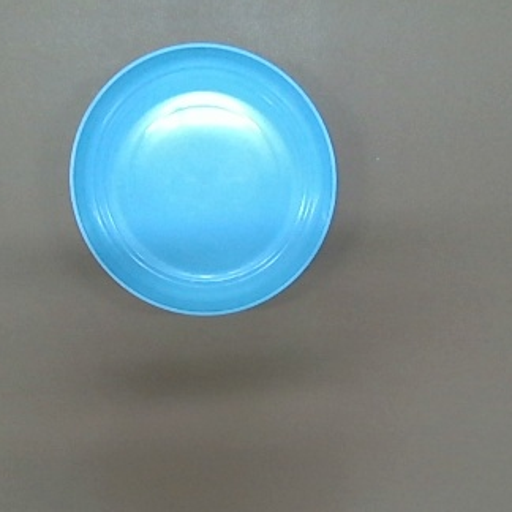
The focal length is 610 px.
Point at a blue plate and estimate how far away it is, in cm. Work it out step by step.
Position in the image: (204, 163)
Opposite edges: (203, 45), (203, 313)
Size in the image = 313 - 45 = 268 px
Actual size ≈ 19.6 cm
Depth = focal length × actual size / size in the image = 610 × 19.6 / 268 = 44.6 cm
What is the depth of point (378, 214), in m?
0.488
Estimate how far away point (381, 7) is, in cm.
43.8
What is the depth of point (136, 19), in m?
0.437
